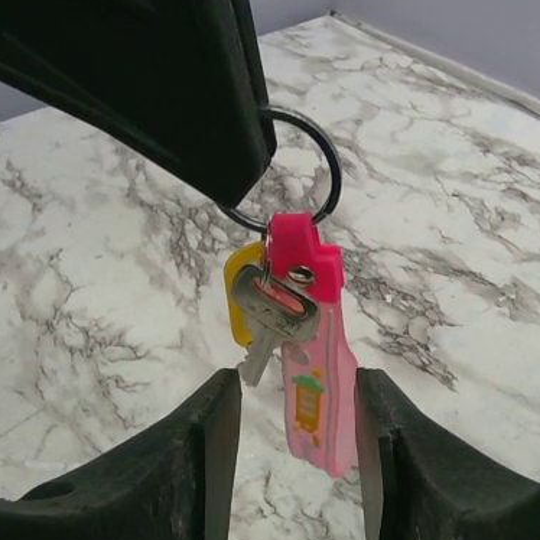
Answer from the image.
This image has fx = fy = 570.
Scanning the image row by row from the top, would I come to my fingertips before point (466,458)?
yes
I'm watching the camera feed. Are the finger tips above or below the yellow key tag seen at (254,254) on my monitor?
below
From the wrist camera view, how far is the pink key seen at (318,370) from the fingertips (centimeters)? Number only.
1.4
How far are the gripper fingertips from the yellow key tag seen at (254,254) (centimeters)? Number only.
3.4
